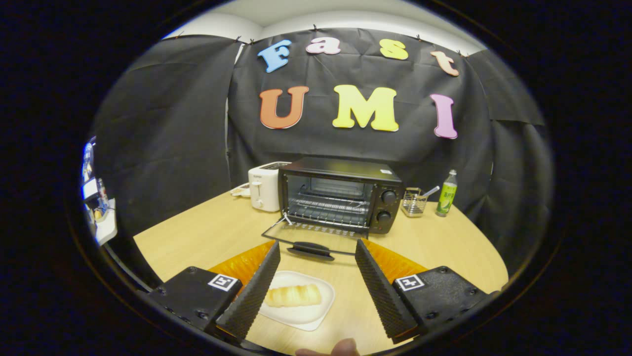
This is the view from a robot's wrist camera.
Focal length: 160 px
In terms of distance to the camera, between the surface at column 299, row 104 and the white pop-up toaster located at column 264, row 188 the larger belongs to the surface at column 299, row 104.
In terms of distance to the camera, between the green bottle located at column 447, row 193 and the pale bread roll located at column 293, row 295 the larger belongs to the green bottle.
In terms of distance to the camera, between the black toaster oven located at column 340, row 194 and the surface at column 275, row 249 the larger belongs to the black toaster oven located at column 340, row 194.
